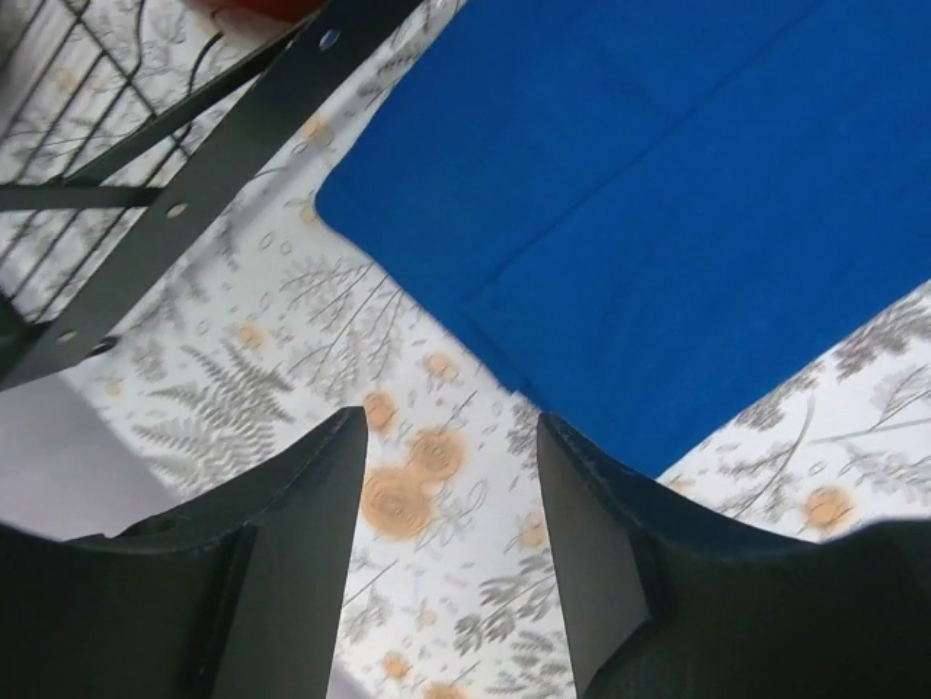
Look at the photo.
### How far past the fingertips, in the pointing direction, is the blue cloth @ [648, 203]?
Estimated 12.1 centimeters.

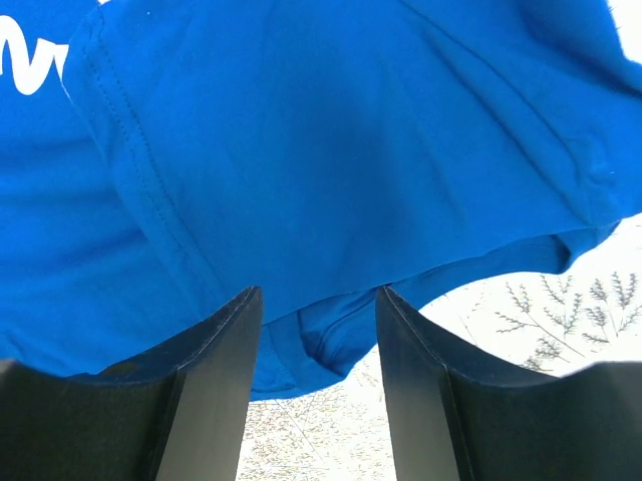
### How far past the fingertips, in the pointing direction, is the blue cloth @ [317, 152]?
Estimated 6.3 centimeters.

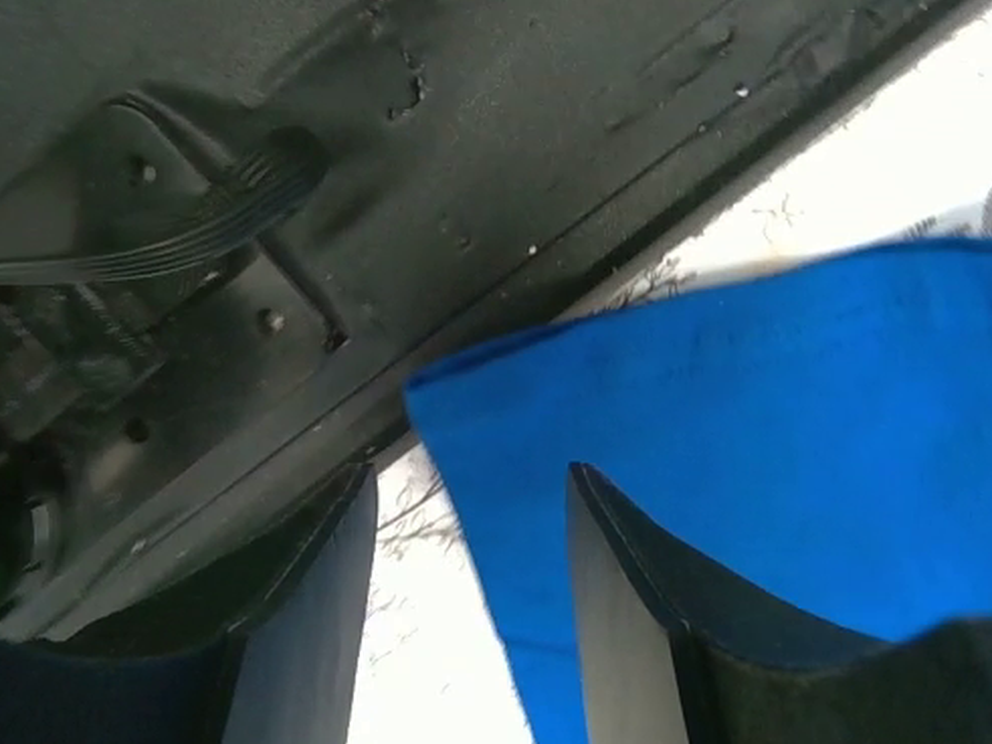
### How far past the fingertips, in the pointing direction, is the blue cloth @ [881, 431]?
Estimated 2.3 centimeters.

